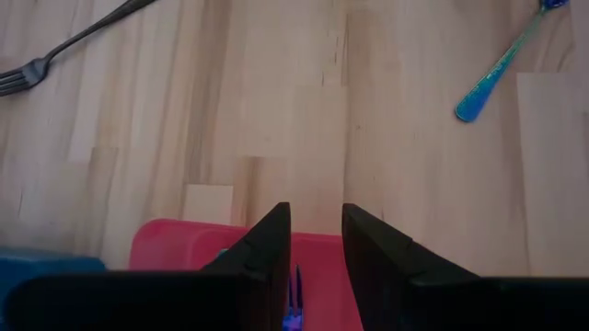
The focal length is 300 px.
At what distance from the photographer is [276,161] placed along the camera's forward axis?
254 millimetres

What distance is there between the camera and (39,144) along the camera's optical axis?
0.280 meters

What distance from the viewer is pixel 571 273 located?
21.7 centimetres

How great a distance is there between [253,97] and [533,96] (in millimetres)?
234

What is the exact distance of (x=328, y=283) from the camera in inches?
9.14

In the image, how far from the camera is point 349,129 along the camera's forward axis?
0.827 ft

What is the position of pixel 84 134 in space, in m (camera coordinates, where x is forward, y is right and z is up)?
(0.276, -0.199, 0.032)

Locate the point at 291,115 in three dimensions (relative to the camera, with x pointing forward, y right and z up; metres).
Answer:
(0.259, -0.005, 0.046)

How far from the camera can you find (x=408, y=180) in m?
0.240

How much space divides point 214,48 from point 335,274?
22.7 centimetres

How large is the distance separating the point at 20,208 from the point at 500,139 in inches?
16.64

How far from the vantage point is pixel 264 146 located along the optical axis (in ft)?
0.843

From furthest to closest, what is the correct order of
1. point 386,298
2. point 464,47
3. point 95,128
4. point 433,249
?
point 95,128 → point 464,47 → point 433,249 → point 386,298

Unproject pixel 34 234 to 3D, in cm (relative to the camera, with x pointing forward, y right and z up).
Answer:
(26.4, -23.5, -6.0)

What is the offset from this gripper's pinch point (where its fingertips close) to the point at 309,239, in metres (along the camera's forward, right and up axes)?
(0.129, 0.000, -0.038)

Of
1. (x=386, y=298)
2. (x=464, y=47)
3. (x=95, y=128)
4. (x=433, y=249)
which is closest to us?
(x=386, y=298)

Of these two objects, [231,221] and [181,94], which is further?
[181,94]

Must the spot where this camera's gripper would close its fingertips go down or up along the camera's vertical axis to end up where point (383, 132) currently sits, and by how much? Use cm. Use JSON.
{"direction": "up", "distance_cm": 4.9}

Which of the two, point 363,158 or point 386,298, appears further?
point 363,158

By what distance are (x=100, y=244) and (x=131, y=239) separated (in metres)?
0.028

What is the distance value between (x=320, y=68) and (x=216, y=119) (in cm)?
10.3

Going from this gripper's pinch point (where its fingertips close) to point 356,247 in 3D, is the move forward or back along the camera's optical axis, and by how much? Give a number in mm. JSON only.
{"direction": "back", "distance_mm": 21}

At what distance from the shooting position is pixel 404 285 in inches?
2.41

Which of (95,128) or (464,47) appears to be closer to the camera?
(464,47)

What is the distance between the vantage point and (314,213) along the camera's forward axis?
243 mm

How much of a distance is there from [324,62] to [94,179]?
0.233m

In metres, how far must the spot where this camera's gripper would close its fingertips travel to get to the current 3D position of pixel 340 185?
0.138
